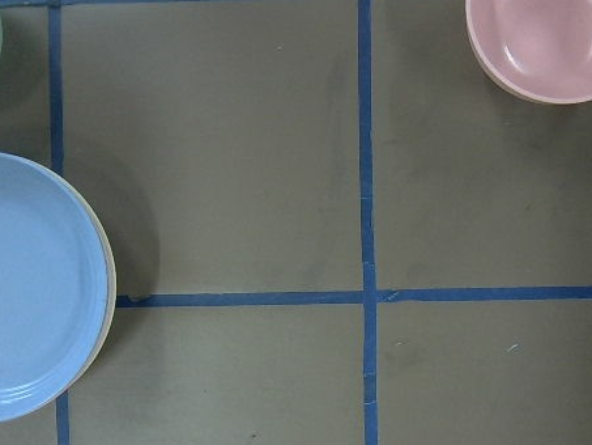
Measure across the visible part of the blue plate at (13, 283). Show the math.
Physical size ~ 19.6 cm
Edge pixels: (11, 156), (11, 418)
Apparent size = 418 - 156 = 262 px
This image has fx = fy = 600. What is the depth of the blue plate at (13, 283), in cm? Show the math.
Distance = focal length * physical size / apparent size = 600 * 19.6 / 262 = 44.9 cm
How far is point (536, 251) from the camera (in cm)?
47.6
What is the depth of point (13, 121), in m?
0.482
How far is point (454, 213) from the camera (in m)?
0.477
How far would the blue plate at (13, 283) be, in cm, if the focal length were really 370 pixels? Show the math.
Distance = focal length * physical size / apparent size = 370 * 19.6 / 262 = 27.7 cm
